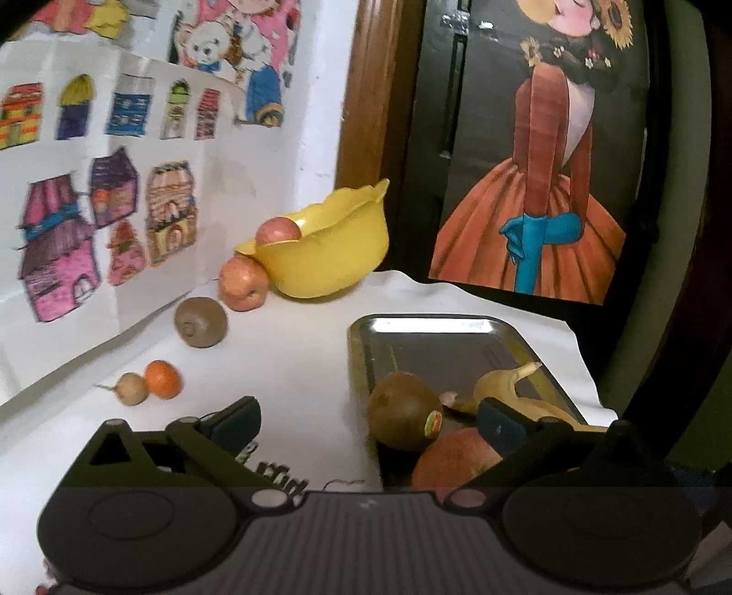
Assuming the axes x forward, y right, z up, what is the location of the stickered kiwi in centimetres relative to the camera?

(21.6, 2.3, -6.0)

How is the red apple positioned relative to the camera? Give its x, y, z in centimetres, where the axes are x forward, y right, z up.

(17.1, 4.8, -7.9)

